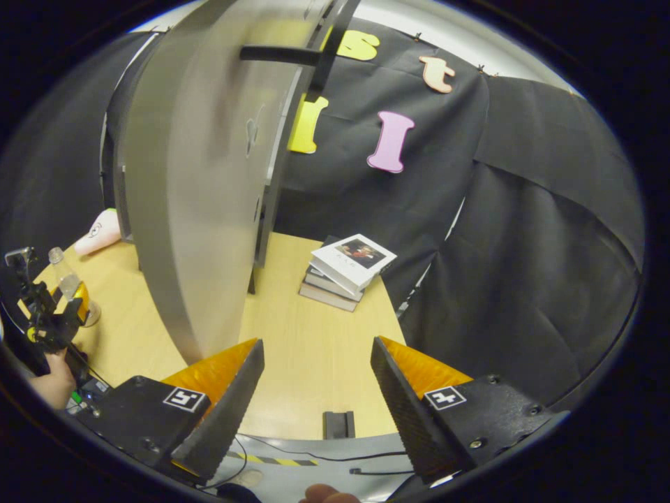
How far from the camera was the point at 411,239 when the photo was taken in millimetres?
1013

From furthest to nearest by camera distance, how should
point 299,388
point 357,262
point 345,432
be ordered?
point 357,262 > point 299,388 > point 345,432

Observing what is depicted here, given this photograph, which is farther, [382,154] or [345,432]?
[382,154]

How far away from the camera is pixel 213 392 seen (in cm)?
7.2

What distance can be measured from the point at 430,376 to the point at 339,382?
1.227ft

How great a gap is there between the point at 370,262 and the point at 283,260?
0.266 m

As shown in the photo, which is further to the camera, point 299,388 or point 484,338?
point 484,338

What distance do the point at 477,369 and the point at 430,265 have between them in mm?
626

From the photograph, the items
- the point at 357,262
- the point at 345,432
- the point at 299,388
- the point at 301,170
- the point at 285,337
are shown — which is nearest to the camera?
the point at 345,432

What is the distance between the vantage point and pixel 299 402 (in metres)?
0.325

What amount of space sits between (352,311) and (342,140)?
0.677m

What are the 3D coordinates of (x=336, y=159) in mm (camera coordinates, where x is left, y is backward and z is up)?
(-17, -808, 393)

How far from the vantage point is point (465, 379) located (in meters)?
0.082

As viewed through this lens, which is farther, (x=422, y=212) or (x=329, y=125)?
(x=422, y=212)

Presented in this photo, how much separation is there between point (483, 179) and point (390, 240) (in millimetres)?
552

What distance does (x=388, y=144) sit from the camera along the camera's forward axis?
31.11 inches

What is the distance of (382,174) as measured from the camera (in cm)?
85.4

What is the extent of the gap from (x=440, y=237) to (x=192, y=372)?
1.101 meters

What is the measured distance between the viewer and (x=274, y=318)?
0.490 metres

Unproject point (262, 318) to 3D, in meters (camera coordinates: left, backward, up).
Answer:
(0.162, -0.479, -0.171)

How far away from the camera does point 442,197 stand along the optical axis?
91.6 cm

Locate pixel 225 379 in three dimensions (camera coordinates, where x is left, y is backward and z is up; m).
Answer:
(0.051, -0.085, -0.069)

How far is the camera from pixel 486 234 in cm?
82.5
